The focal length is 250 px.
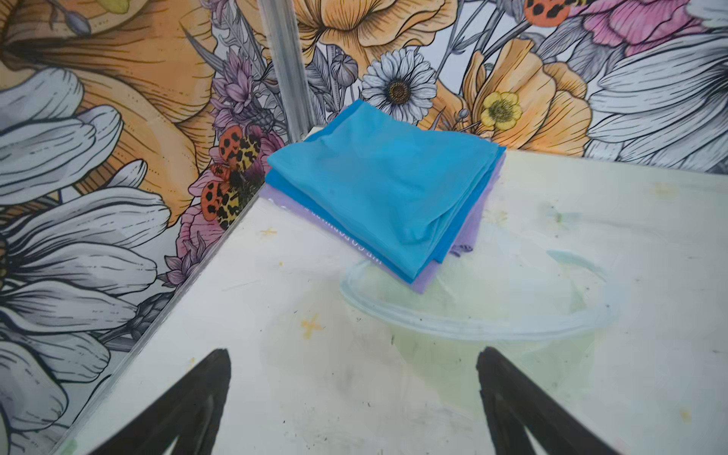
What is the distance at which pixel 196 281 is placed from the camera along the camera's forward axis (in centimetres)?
29.1

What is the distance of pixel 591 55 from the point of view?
332 mm

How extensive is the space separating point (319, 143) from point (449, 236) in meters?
0.19

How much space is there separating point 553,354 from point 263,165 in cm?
46.0

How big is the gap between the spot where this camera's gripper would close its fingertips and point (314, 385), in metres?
0.15

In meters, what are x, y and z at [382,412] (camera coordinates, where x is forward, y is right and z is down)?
(0.203, 0.022, 0.144)

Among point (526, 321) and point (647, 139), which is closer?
point (526, 321)

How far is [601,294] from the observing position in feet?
0.82

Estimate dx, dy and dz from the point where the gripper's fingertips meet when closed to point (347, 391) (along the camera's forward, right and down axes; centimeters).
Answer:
(11.9, -0.5, 8.4)

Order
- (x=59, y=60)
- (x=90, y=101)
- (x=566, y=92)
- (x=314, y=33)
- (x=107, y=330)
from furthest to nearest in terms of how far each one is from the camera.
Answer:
(x=314, y=33) → (x=566, y=92) → (x=107, y=330) → (x=90, y=101) → (x=59, y=60)

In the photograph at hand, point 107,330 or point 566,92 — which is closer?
point 107,330

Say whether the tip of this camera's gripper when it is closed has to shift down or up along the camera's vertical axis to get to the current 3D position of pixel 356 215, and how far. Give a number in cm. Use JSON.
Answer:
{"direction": "up", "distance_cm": 5.4}

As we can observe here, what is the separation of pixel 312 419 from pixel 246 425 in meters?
0.05

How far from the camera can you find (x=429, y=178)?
29.1 cm

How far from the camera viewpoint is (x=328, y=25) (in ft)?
1.35

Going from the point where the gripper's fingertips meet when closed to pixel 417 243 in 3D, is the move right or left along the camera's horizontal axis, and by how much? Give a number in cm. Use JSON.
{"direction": "right", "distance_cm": 6.0}

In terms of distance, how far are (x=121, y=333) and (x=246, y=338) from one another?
15.3 centimetres

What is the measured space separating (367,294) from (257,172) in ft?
0.97

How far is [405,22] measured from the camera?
14.77 inches

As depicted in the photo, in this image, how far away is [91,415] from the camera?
215 millimetres

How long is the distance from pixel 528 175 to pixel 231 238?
0.42 m

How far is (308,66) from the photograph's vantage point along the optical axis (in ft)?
1.53

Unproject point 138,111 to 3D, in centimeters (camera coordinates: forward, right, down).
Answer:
(25.8, -21.8, -10.2)

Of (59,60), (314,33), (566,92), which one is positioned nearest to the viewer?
(59,60)

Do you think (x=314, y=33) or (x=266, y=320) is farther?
(x=314, y=33)

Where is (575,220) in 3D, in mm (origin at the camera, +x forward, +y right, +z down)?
(310, 269, 2)

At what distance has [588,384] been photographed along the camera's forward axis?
0.20 metres
